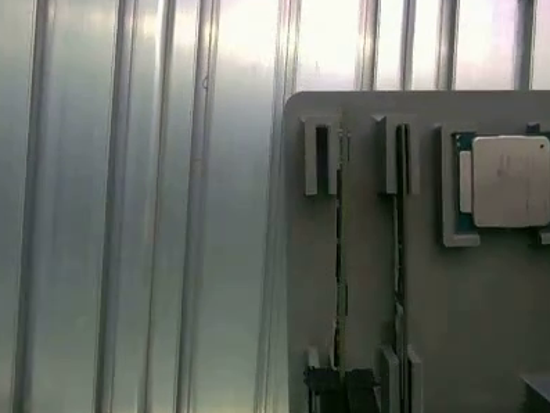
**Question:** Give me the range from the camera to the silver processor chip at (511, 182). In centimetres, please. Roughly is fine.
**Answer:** 25 cm from the camera.

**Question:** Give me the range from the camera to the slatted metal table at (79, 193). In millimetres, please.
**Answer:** Estimated at 272 mm.

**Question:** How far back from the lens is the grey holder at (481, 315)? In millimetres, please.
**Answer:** Close to 261 mm.

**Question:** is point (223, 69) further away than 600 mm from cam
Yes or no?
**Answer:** no

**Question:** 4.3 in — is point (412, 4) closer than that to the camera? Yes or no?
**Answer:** no

